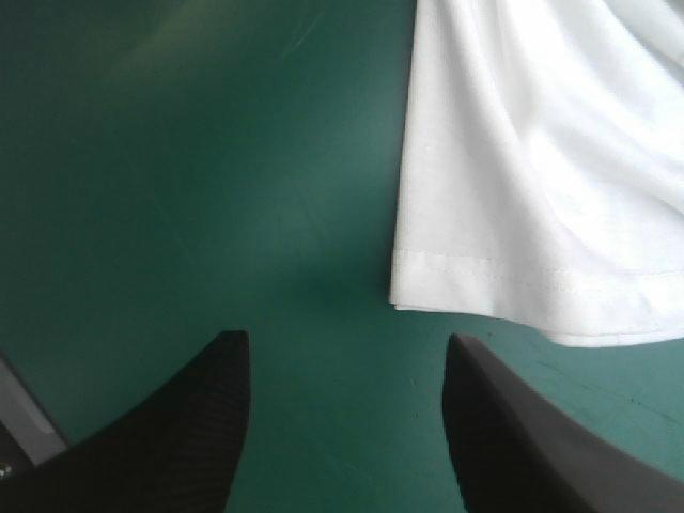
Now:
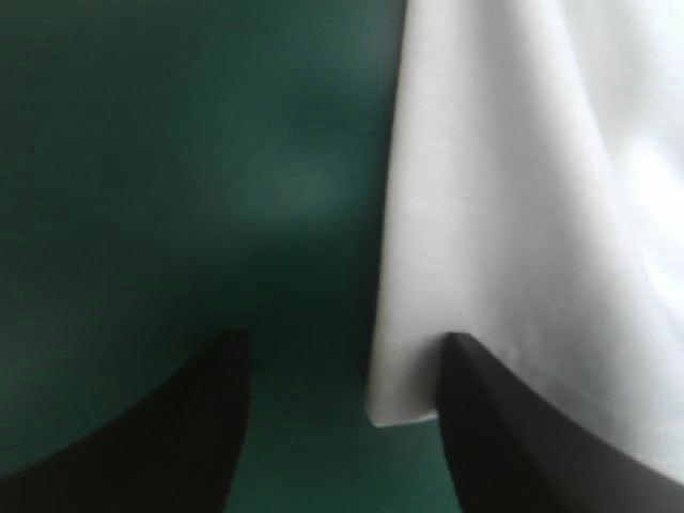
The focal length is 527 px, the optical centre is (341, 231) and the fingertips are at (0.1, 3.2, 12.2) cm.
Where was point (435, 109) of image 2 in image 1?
[427, 123]
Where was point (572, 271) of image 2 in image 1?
[507, 195]
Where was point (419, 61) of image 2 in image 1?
[418, 97]
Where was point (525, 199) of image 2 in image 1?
[479, 167]
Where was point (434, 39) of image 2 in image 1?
[426, 84]
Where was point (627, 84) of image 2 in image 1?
[528, 104]
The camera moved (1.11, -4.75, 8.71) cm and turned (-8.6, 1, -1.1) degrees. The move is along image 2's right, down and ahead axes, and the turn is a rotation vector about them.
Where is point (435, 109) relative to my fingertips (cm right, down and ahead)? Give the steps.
Match in image 1: (427, 123)
Lens distortion: small
Corrected for the turn = (427, 123) rotated by (8.6, -1, 1.1) degrees = (424, 39)
Parallax in y = 39 - 109 = -70 px
Pixels from centre = 39 - 231 = -192 px
Depth = (focal length * move down - pixels from centre * move ahead) / parallax = (527 * (-4.75) - (-192) * 8.71) / (-70) = (-2503.25 - (-1672.32)) / (-70) = -830.93 / (-70) = 11.9 cm
Right of the camera = (x - centre x) * depth / focal length = (435 - 341) * 11.9 / 527 = 2.1 cm
Down from the camera = (y - centre y) * depth / focal length = (109 - 231) * 11.9 / 527 = -2.8 cm
From the fingertips = (right, down, depth) - fingertips = (2.1, -2.8, 11.9) - (0.1, 3.2, 12.2) = (2.0, -6.0, -0.3) cm
Between the fingers? no
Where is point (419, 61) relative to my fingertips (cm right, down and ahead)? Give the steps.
Match in image 1: (418, 97)
Lens distortion: small
Corrected for the turn = (418, 97) rotated by (8.6, -1, 1.1) degrees = (416, 11)
Parallax in y = 11 - 61 = -50 px
Pixels from centre = 11 - 231 = -220 px
Depth = (focal length * move down - pixels from centre * move ahead) / parallax = (527 * (-4.75) - (-220) * 8.71) / (-50) = (-2503.25 - (-1916.2)) / (-50) = -587.05 / (-50) = 11.7 cm
Right of the camera = (x - centre x) * depth / focal length = (419 - 341) * 11.7 / 527 = 1.7 cm
Down from the camera = (y - centre y) * depth / focal length = (61 - 231) * 11.7 / 527 = -3.8 cm
From the fingertips = (right, down, depth) - fingertips = (1.7, -3.8, 11.7) - (0.1, 3.2, 12.2) = (1.6, -7.0, -0.5) cm
Between the fingers? no
